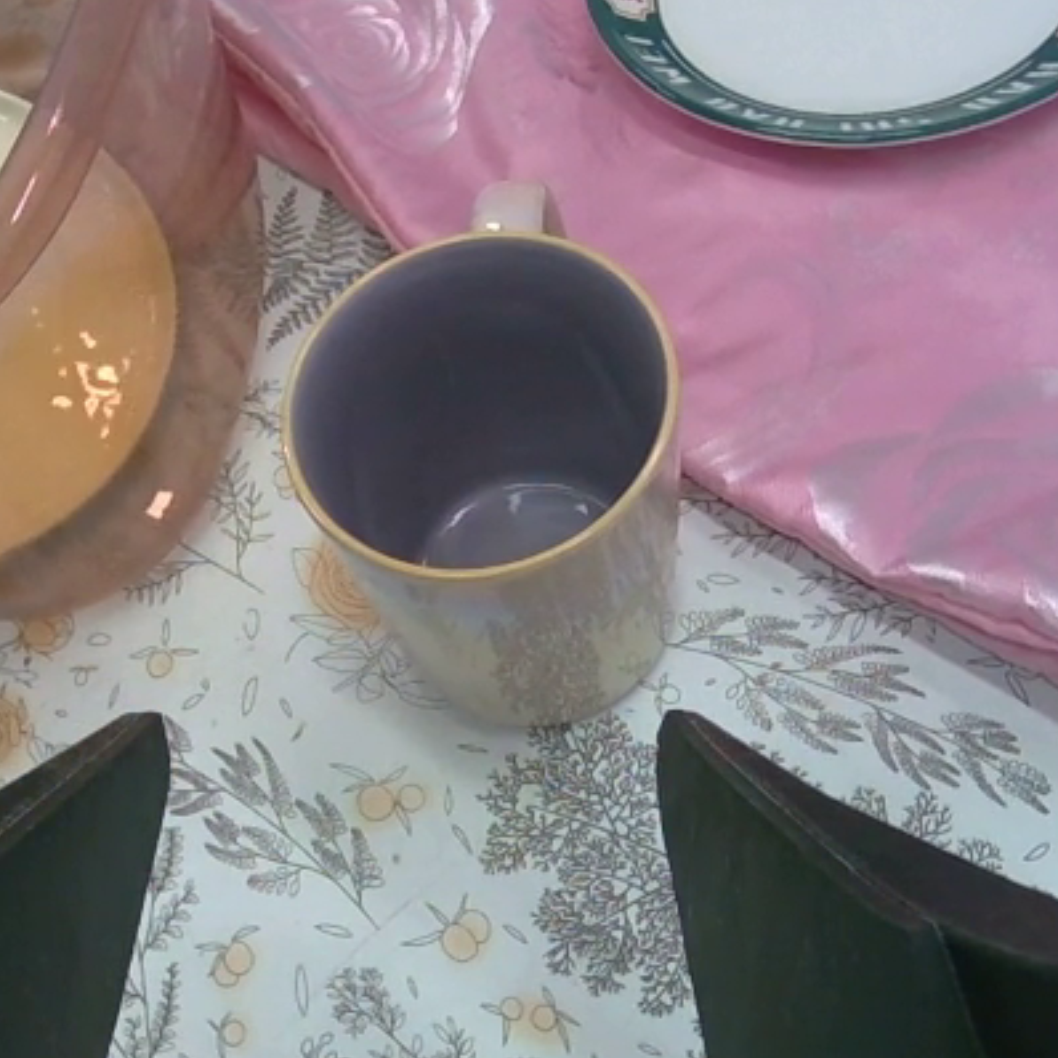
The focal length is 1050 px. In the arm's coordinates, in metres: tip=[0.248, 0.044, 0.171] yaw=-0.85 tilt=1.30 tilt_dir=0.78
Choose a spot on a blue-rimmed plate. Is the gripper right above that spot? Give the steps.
Blue-rimmed plate: pixel (817, 49)
Spot straight below the gripper: (529, 901)
Gap right in the image ≈ 0.118 m
Gap up in the image ≈ 0.289 m
Image right, in the arm's axes = (cos(yaw), sin(yaw)) = (cos(-0.85), sin(-0.85)) = (0.660, -0.751)
Image up, in the arm's axes = (-sin(yaw), cos(yaw)) = (0.751, 0.660)
Move = gap right × image right + gap up × image up = 0.118 × (0.660, -0.751) + 0.289 × (0.751, 0.660) = (0.295, 0.102) m
Target = tip + move = (0.248, 0.044) + (0.295, 0.102) = (0.543, 0.146) m
Distance to move = √(0.295² + 0.102²) = 0.312 m
Lined up (within 0.02 m)? 0.312 ≥ 0.02, so no
